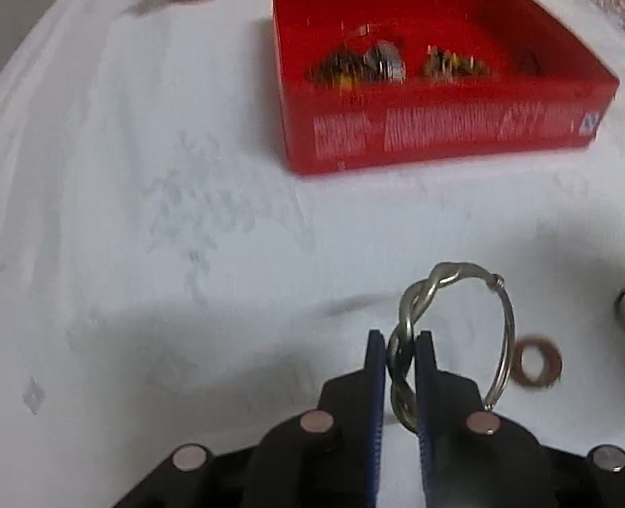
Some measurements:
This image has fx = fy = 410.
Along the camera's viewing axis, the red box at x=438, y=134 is 0.250m out.
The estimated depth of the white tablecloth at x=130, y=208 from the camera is 0.271m.
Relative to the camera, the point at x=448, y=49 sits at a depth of 0.359m.
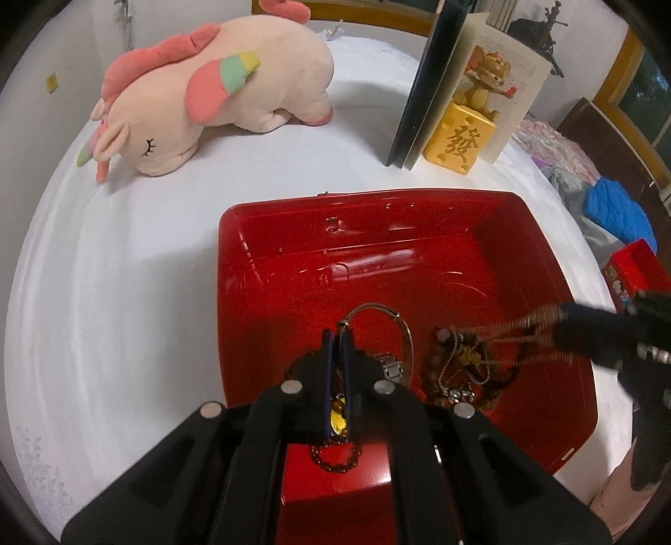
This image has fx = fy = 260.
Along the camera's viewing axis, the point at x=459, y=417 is 0.063m out.
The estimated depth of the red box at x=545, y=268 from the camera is 0.169m.
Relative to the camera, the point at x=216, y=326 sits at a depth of 0.176m.
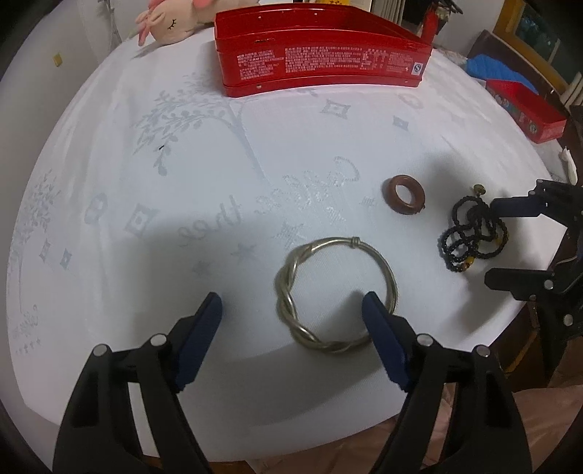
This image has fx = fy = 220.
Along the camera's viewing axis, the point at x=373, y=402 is 0.098m out.
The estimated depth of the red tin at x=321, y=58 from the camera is 0.164m.
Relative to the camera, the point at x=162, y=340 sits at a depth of 0.069m.
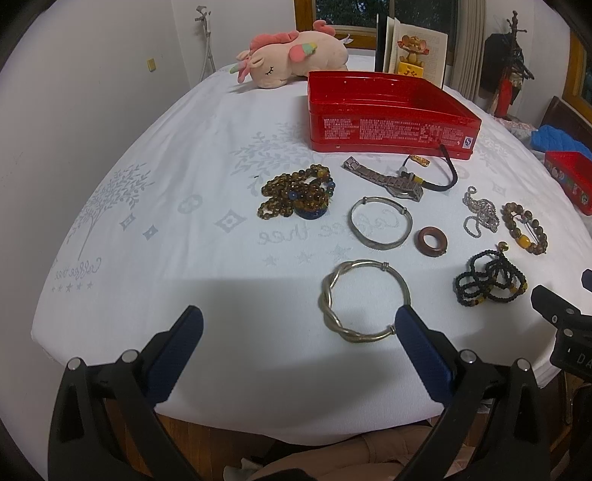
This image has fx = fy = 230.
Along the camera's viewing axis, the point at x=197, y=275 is 0.191m out.
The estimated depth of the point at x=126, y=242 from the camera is 0.230m.
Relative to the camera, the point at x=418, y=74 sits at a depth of 0.416m.
